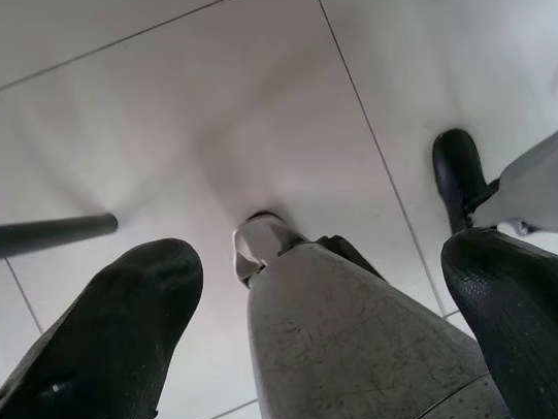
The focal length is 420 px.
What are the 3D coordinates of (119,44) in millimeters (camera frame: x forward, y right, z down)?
(593, -223, -230)

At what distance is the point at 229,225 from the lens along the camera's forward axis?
62.3 cm

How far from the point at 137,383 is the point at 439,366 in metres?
0.072

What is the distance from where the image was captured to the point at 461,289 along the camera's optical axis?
3.65 inches

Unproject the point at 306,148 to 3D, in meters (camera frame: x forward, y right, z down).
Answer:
(0.622, 0.041, -0.090)

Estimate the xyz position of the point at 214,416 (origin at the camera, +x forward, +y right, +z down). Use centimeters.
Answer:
(64.3, -10.0, 31.9)

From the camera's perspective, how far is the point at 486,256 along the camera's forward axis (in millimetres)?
84

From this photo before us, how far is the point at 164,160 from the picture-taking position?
1.999 feet

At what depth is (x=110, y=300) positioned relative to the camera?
0.234 feet

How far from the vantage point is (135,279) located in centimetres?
7.8

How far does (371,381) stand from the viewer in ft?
0.352

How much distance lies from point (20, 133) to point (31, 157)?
3.6 cm

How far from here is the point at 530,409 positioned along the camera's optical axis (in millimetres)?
73

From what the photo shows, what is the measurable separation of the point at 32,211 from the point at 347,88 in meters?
0.487

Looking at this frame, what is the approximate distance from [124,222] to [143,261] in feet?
1.848

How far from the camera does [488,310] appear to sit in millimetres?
83

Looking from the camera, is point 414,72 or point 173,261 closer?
point 173,261

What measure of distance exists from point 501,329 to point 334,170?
0.556 m

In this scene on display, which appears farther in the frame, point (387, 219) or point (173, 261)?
point (387, 219)

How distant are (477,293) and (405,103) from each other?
58.4 centimetres

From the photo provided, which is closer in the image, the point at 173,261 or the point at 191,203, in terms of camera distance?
the point at 173,261
